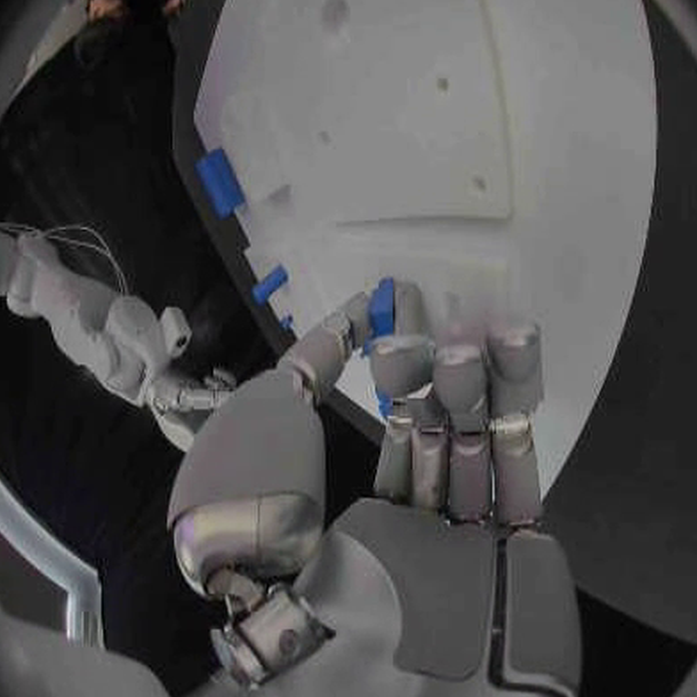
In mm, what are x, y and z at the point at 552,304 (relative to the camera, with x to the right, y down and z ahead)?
(88, -17, 82)

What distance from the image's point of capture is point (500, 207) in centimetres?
7.4

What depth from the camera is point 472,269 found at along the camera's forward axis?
0.098 m

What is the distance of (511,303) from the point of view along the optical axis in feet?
0.321

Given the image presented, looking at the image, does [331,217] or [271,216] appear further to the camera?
[271,216]

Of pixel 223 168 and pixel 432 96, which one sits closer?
pixel 432 96

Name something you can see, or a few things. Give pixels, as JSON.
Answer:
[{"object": "board", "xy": [527, 116]}]

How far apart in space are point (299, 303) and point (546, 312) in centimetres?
23.3

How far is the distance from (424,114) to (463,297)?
0.069 metres

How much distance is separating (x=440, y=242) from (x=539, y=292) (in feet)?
0.170

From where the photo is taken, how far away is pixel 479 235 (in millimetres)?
94

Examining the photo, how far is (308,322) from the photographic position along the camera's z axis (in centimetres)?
28.0

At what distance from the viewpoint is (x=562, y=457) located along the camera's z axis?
11.1 cm

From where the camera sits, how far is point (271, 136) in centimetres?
15.1

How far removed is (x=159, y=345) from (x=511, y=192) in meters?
0.390

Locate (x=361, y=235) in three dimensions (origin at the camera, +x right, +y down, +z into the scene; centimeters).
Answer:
(0.8, -5.8, 15.0)

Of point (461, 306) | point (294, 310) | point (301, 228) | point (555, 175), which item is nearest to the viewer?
point (555, 175)

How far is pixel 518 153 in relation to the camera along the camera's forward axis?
6.4cm
